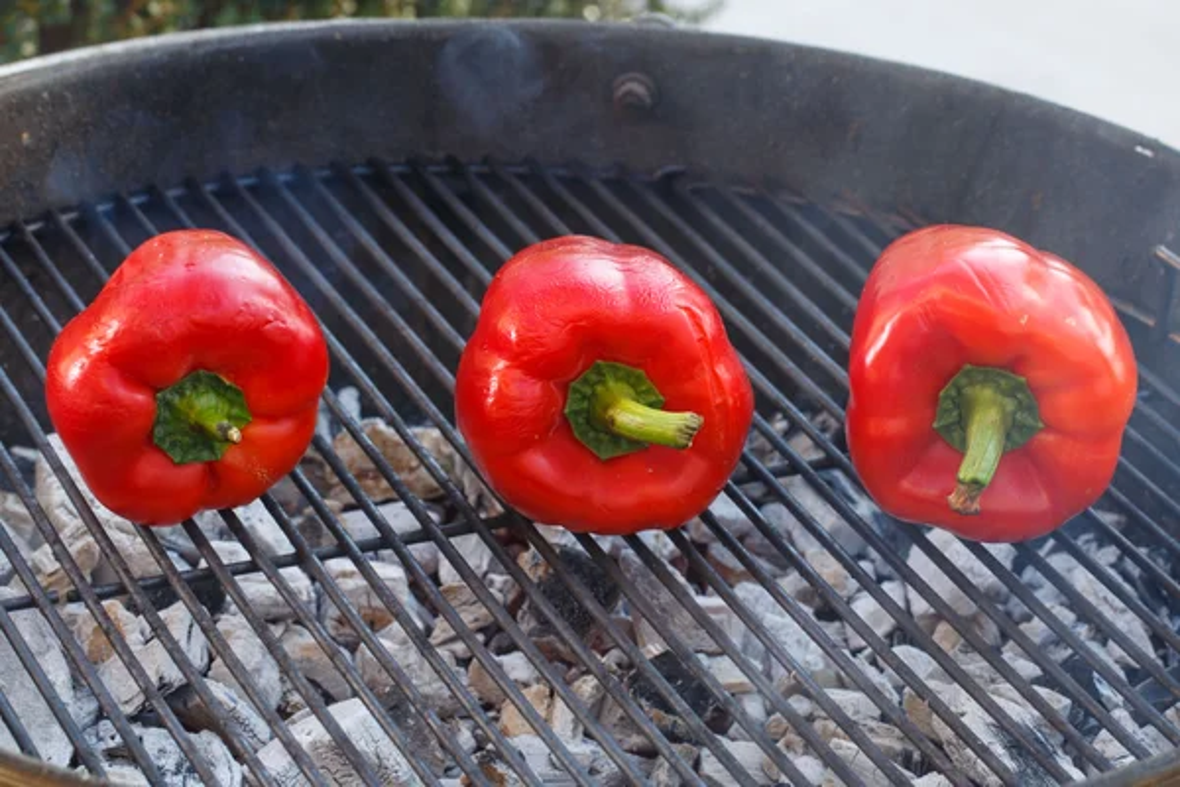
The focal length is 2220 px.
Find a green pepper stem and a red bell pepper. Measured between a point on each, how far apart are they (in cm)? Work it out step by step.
Green pepper stem: at (984, 425), depth ≈ 63.3 cm
Red bell pepper: at (984, 384), depth ≈ 64.5 cm
Offset across the image ≈ 1.2 cm
Depth offset = 64.5 - 63.3 = 1.2 cm
Total distance = sqrt(offset across the image^2 + depth offset^2) = sqrt(1.2^2 + 1.2^2) = 1.7 cm
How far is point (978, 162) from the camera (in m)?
0.79
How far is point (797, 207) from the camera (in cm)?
81.8
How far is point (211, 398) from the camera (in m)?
0.64
